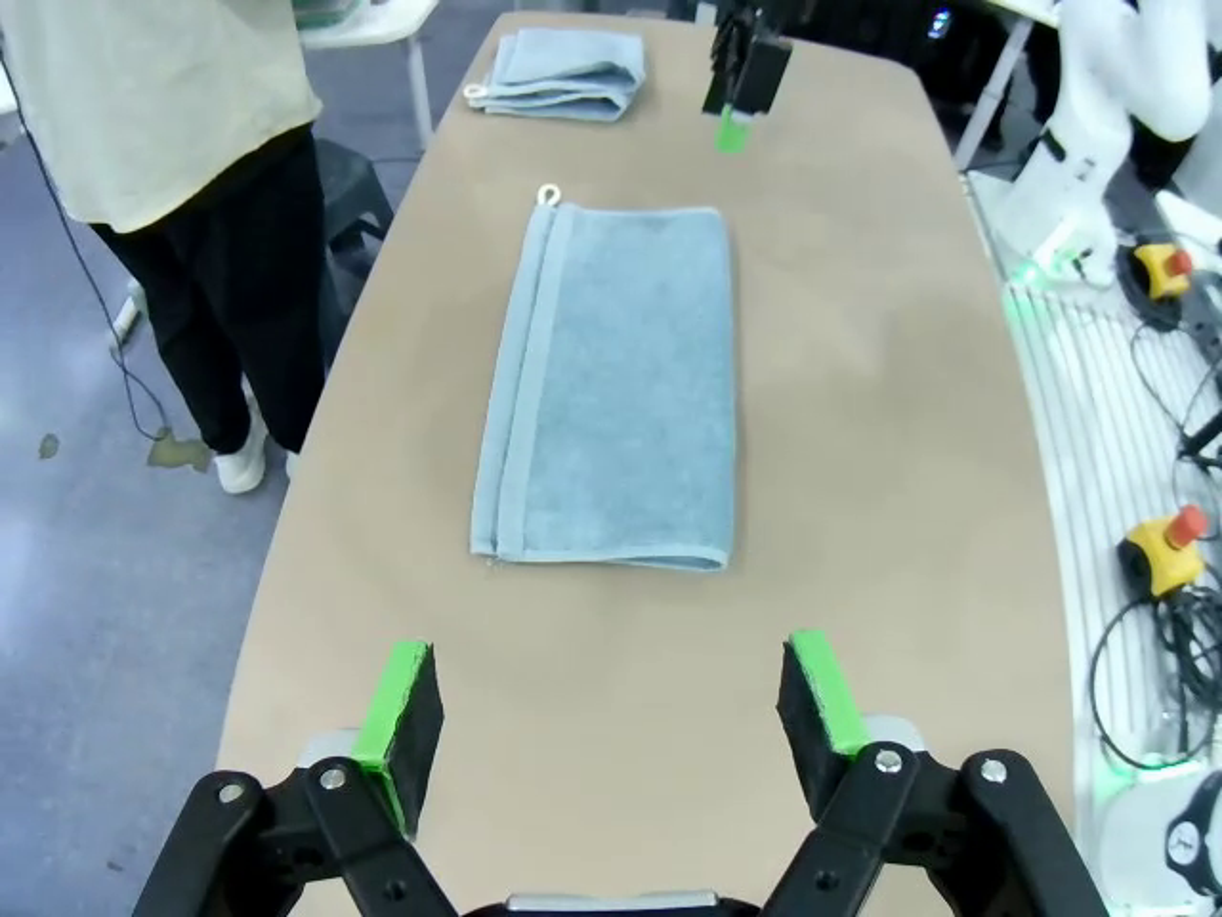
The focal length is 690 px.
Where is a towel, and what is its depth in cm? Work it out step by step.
Location: (608, 430)
Opposite edges: (494, 379), (734, 391)
Size in pixels = √((734 − 494)² + (391 − 379)²) = 240 px
True size ≈ 18.2 cm
Depth = focal length × true size / size in pixels = 690 × 18.2 / 240 = 52.3 cm
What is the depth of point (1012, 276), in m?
0.80
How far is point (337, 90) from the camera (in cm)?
214.8
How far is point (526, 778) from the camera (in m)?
0.39
